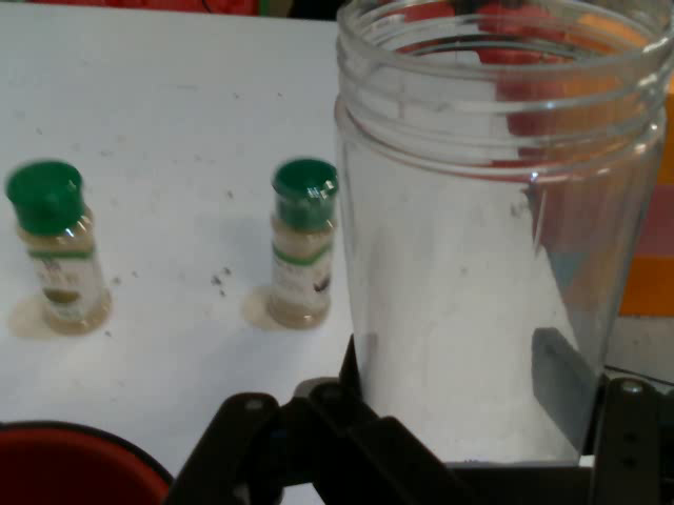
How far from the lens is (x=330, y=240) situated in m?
0.352

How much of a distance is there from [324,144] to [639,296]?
0.888 ft

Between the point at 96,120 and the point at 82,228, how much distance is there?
0.244 meters

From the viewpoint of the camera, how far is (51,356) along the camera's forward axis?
1.186ft

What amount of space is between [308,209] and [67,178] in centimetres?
12.0

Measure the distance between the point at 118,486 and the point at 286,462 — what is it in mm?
154

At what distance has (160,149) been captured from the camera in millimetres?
518

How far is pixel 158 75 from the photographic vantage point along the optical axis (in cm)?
60.9

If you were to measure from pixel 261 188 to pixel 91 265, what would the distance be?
0.549ft

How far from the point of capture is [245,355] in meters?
0.370

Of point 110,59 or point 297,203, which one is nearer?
point 297,203

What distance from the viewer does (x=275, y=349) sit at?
37.4cm

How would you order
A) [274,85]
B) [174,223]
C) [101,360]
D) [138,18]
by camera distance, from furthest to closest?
[138,18] → [274,85] → [174,223] → [101,360]

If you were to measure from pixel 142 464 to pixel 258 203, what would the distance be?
0.835ft

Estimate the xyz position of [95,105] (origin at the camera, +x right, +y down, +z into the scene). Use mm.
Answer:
(-210, -128, 559)

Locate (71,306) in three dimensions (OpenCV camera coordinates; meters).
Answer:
(-0.148, 0.030, 0.358)

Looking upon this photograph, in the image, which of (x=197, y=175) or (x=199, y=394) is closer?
(x=199, y=394)

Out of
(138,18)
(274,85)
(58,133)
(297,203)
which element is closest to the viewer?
(297,203)

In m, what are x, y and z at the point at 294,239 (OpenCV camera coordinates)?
(-0.023, -0.007, 0.341)

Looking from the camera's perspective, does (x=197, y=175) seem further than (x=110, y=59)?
No

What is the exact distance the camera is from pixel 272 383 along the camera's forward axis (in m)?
0.356

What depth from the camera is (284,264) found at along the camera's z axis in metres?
0.356

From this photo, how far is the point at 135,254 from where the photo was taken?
1.398 ft
